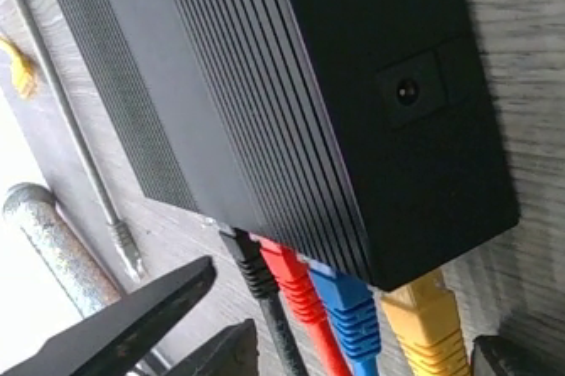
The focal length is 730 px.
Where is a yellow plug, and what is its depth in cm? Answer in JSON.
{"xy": [419, 306], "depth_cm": 13.2}
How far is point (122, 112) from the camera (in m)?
0.200
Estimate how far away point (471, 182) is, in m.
0.117
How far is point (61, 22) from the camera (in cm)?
33.8
